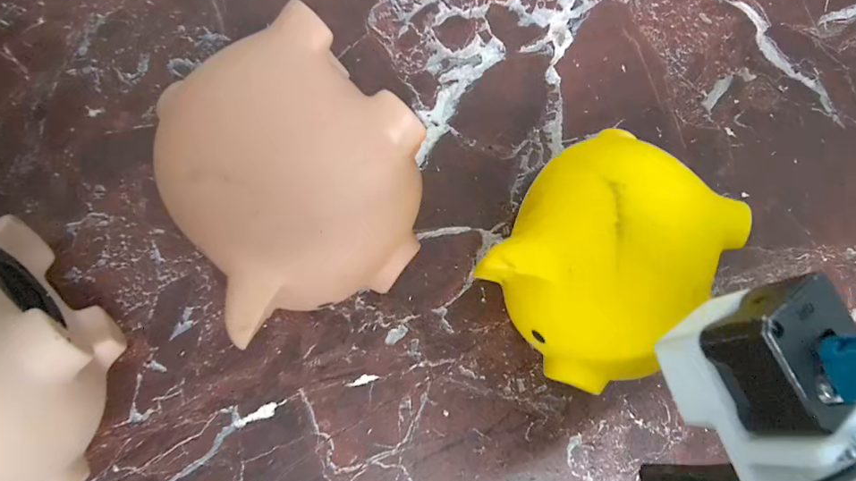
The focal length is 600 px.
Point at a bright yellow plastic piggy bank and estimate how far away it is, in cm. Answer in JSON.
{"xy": [604, 262], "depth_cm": 26.2}
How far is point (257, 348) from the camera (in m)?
0.306
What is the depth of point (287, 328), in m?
0.312
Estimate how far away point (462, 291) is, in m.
0.338
